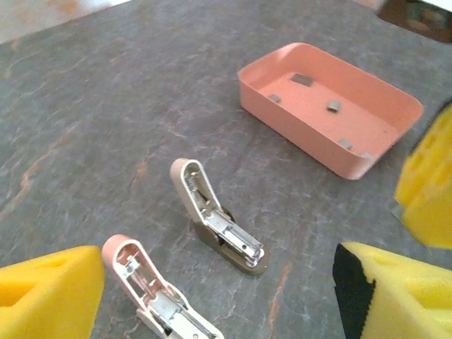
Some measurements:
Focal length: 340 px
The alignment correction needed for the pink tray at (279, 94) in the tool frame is 8.0 centimeters to the right and 7.1 centimeters down.
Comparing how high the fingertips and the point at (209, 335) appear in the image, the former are higher.
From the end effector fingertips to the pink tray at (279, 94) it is 36.8 centimeters.
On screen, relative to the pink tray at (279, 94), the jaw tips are lower.
